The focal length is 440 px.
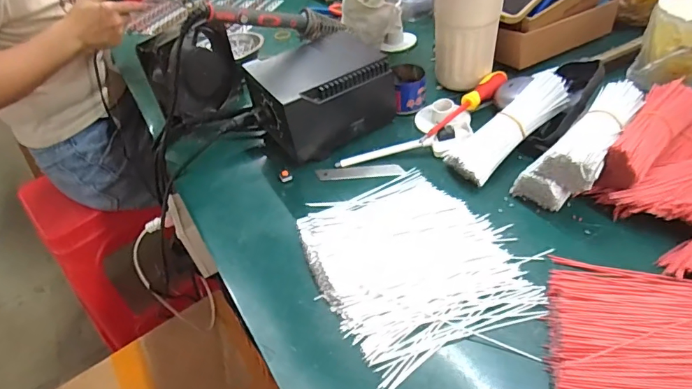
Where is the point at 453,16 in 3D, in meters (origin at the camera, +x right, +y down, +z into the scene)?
(0.124, -0.204, 0.507)

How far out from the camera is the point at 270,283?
0.395m

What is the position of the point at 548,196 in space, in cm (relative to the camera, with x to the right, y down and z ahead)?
(18.5, 0.2, 40.6)

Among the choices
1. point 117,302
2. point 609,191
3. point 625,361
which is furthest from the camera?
point 117,302

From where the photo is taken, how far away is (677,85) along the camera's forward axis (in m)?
0.441

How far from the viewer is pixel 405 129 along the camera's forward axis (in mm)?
535

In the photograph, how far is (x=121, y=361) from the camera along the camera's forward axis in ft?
2.301

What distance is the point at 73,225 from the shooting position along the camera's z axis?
90.7 cm

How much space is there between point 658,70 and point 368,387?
465 millimetres

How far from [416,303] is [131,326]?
93.8 cm

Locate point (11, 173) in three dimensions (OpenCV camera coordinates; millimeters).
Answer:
(-1164, -74, 1542)

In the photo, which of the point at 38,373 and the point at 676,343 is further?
the point at 38,373

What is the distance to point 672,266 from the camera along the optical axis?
1.144 feet

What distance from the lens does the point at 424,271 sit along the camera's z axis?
373 mm

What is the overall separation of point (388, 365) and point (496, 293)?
0.107 meters

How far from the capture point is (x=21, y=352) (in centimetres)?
124.2

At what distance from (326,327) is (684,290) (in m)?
0.273

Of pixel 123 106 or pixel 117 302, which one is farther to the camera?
pixel 117 302

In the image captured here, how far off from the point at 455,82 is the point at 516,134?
0.437 feet

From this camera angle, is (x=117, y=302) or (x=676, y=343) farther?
(x=117, y=302)

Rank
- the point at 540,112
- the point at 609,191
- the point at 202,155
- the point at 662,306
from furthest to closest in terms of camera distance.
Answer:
the point at 202,155, the point at 540,112, the point at 609,191, the point at 662,306

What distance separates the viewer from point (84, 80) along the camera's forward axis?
76.3 centimetres

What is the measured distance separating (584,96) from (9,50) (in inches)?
29.07
